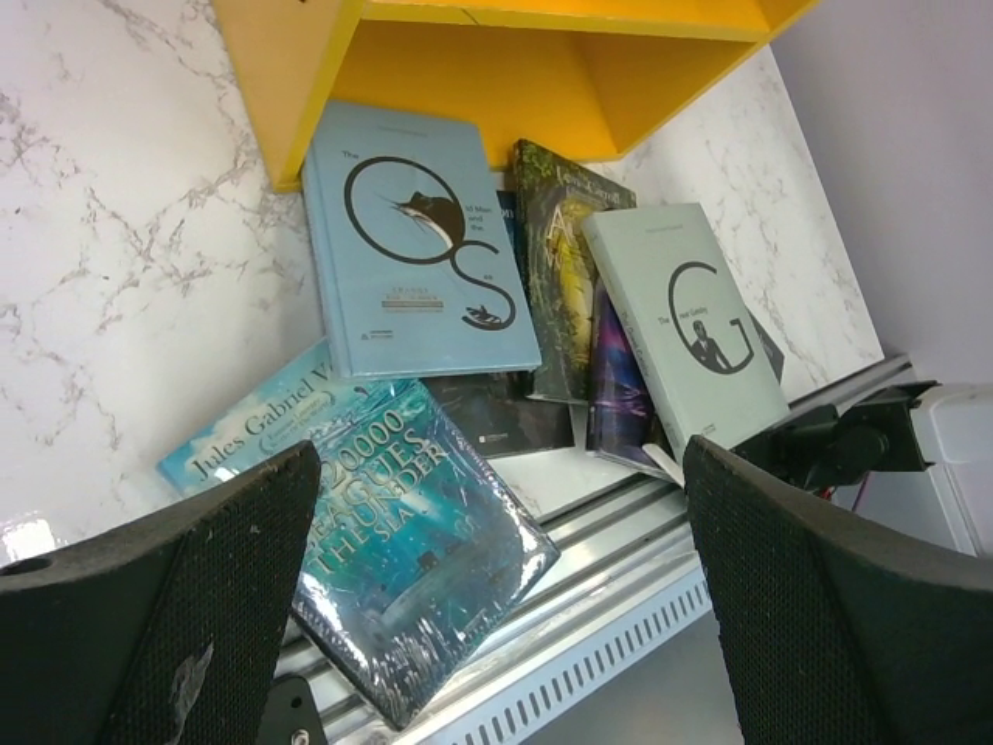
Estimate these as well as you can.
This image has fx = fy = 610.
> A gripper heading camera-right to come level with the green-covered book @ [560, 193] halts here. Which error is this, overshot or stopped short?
Stopped short
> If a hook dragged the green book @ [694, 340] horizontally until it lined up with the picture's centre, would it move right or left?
Left
